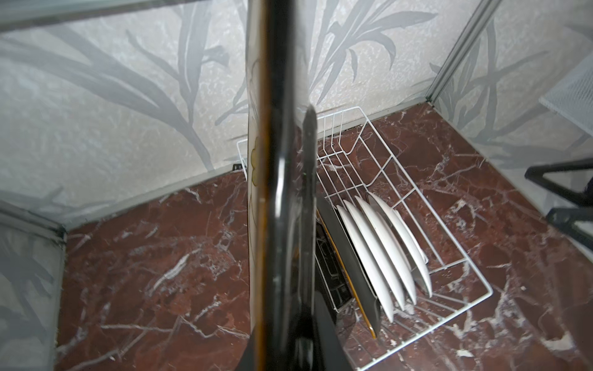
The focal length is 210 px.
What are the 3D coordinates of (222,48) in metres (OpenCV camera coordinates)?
(-0.135, -0.236, 0.384)

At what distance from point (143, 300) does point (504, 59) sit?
1051 millimetres

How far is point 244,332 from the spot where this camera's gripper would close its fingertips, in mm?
388

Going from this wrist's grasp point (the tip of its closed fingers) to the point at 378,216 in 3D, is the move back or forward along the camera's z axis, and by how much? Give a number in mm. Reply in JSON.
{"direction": "forward", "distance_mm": 243}

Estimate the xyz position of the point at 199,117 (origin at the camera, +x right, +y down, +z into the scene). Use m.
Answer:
(-0.218, -0.141, 0.470)

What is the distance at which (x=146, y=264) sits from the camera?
1.513 ft

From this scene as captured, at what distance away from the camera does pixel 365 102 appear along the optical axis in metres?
0.676

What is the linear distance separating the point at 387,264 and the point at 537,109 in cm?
63.0

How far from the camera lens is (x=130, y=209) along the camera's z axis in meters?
0.527

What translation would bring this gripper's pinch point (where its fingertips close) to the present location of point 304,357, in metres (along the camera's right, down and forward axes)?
(0.003, -0.004, -0.033)

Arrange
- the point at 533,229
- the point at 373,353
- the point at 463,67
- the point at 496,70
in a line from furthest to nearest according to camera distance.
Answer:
the point at 463,67
the point at 496,70
the point at 533,229
the point at 373,353

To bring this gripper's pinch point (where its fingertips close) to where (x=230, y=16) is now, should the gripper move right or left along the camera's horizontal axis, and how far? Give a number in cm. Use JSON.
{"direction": "left", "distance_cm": 11.0}

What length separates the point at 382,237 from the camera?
0.311 m

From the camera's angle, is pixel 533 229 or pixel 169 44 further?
pixel 533 229

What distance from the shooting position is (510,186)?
57.4cm

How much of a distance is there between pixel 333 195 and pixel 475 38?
604mm

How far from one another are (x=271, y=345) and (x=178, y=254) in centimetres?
49.8

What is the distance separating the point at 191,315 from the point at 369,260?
0.365 m

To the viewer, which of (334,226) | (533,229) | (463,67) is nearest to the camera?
(334,226)

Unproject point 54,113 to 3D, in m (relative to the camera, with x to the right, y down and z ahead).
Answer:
(-0.406, -0.112, 0.350)

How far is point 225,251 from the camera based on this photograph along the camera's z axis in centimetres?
47.6

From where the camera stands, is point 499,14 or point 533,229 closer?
point 533,229

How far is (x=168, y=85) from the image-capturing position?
0.392 meters

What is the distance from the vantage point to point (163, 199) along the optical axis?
53.9cm

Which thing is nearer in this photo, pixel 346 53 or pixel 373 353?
pixel 373 353

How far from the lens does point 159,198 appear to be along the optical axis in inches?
21.29

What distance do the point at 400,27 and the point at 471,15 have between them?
0.809 ft
